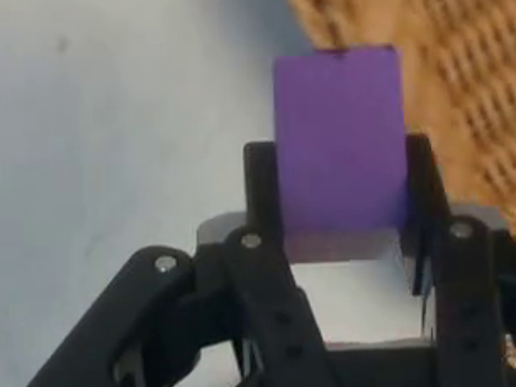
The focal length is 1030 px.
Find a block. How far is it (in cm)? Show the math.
Pixel: (336, 153)
Endpoints: (334, 52), (349, 258)
Apparent size = sqrt((349 - 334)^2 + (258 - 52)^2) = 207 px
Physical size ≈ 4.0 cm
Distance from the camera = focal length * physical size / apparent size = 1030 * 4.0 / 207 = 19.9 cm
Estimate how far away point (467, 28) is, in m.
0.368
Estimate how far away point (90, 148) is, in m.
0.402
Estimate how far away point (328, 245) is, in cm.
20.6
